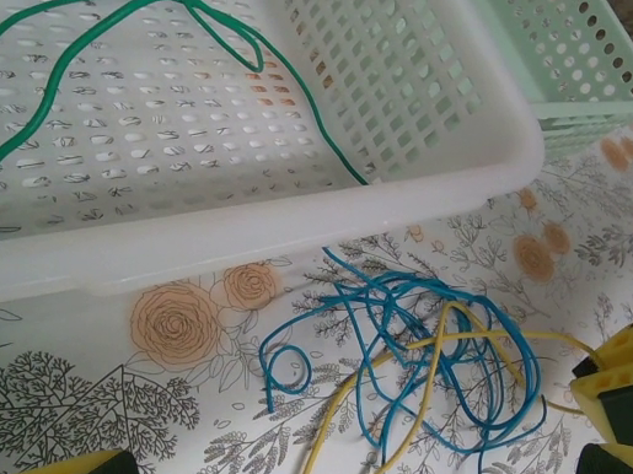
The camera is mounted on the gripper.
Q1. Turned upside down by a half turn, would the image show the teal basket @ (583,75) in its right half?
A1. no

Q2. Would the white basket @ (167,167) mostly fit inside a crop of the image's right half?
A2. no

